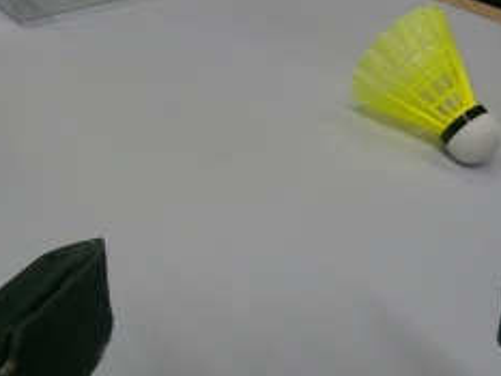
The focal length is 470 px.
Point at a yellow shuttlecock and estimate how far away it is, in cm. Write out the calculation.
Location: (411, 82)
Opposite edges: (387, 28), (447, 152)
Size in pixels = sqrt((447 - 387)^2 + (152 - 28)^2) = 138 px
Physical size: about 7.4 cm
Depth = focal length * physical size / size in pixels = 470 * 7.4 / 138 = 25.2 cm
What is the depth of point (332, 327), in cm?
17.5
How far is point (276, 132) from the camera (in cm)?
26.3
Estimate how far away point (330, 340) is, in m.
0.172
